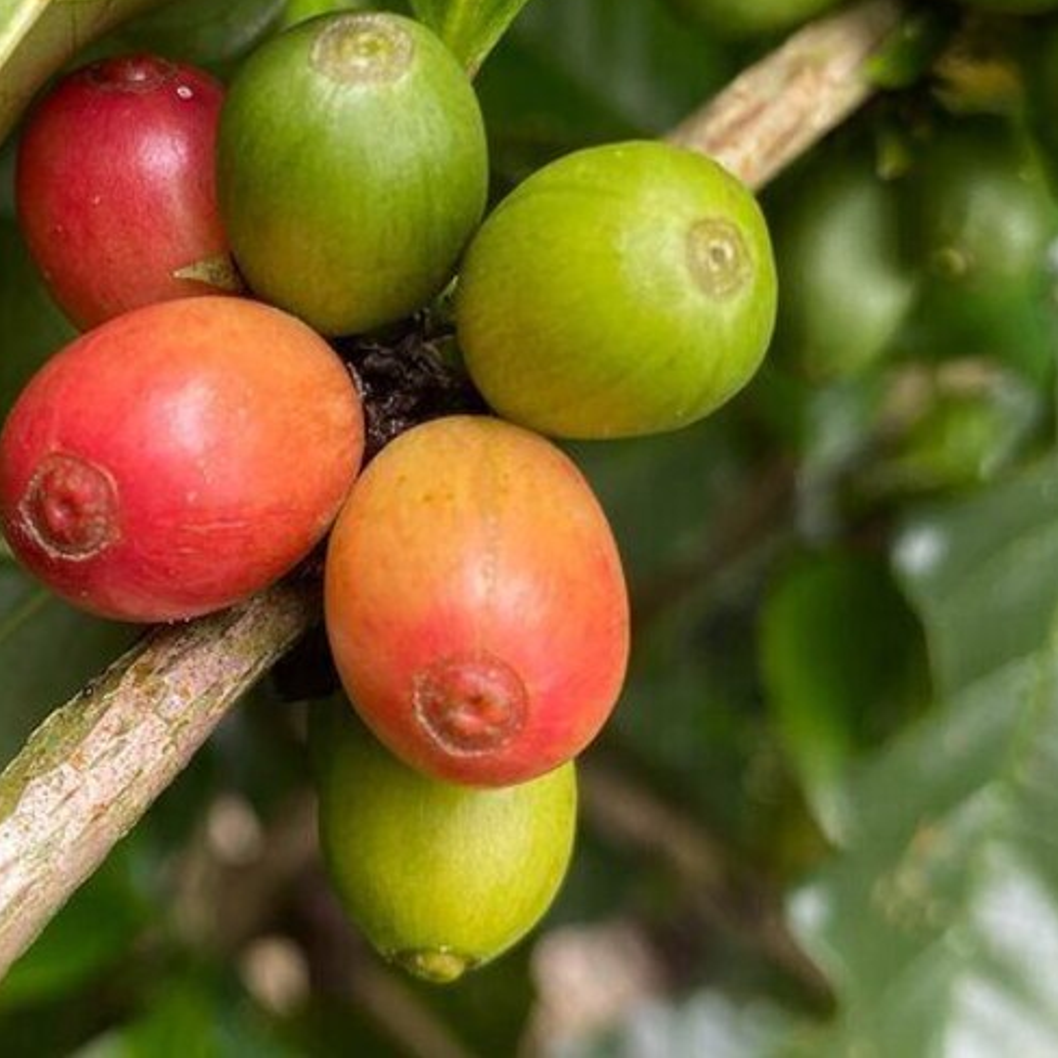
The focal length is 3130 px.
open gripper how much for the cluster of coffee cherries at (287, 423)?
About 0.033 m.
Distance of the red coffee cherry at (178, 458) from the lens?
That's 0.125 m.
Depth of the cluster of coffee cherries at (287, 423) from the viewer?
It's roughly 0.128 m from the lens.
